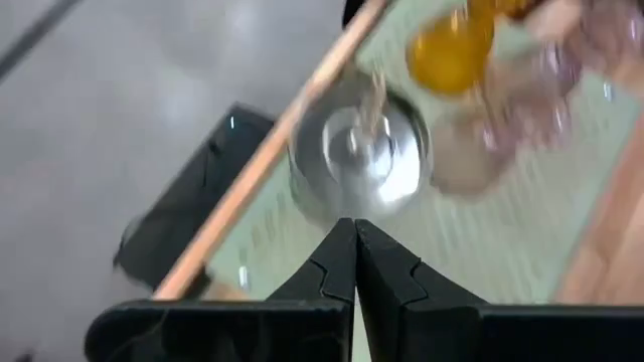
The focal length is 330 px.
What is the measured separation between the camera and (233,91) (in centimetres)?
131.9

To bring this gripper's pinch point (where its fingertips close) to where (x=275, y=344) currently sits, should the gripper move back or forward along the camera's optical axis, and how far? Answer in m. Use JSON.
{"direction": "back", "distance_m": 0.074}

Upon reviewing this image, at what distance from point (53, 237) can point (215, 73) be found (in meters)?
0.842

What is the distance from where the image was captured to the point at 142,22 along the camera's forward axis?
1.374 metres

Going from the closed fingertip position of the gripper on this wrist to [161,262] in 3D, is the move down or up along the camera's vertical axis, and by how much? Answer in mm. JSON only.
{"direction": "down", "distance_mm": 206}

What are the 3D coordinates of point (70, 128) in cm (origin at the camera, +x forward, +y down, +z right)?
(123.8, -21.5, -97.5)

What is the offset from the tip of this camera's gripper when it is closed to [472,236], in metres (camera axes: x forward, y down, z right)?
(0.152, 0.023, 0.109)

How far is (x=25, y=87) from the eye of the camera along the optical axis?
126.9 centimetres

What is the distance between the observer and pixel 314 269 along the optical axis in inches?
2.78

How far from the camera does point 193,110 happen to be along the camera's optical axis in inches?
50.70

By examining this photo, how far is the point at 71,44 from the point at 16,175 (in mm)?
570

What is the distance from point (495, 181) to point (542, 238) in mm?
58

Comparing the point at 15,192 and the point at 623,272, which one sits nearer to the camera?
the point at 623,272

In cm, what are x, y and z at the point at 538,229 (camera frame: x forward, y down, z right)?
(26.2, 3.7, 17.3)

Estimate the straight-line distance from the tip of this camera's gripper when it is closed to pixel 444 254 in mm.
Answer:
174

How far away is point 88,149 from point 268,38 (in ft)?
2.737

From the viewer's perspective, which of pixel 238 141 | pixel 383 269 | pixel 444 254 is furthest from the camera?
pixel 238 141

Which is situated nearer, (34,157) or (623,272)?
(623,272)

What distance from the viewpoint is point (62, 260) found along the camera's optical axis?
1.118 meters

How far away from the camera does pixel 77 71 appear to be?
1.301m

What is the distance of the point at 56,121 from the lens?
1.242 metres

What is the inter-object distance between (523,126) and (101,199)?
1341 millimetres

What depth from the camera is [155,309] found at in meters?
0.035

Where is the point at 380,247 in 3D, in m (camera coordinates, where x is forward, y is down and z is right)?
(0.083, 0.016, 0.014)

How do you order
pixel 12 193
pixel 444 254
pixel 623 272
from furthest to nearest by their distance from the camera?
pixel 12 193, pixel 623 272, pixel 444 254

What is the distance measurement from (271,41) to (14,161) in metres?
1.074

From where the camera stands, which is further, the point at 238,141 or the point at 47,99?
the point at 47,99
